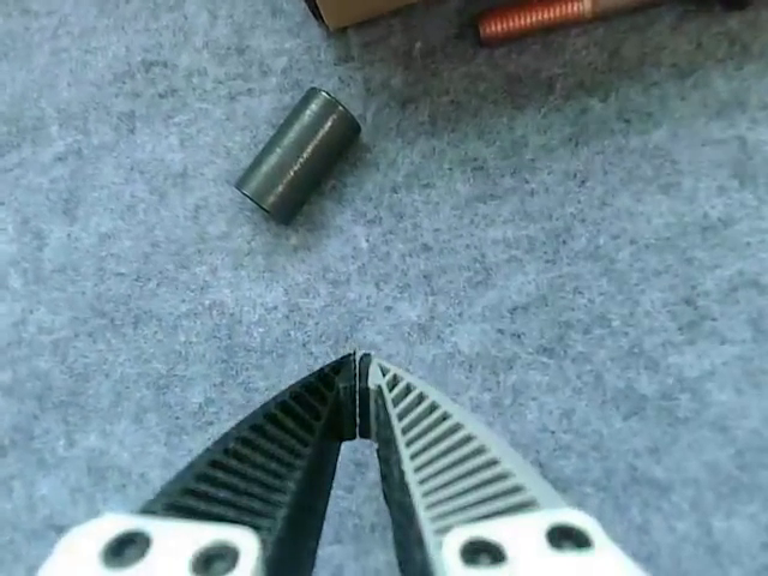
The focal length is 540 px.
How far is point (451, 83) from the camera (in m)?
0.149
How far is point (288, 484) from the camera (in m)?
0.089
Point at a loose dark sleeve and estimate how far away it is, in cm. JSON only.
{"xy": [297, 155], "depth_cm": 13.9}
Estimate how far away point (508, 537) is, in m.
0.074
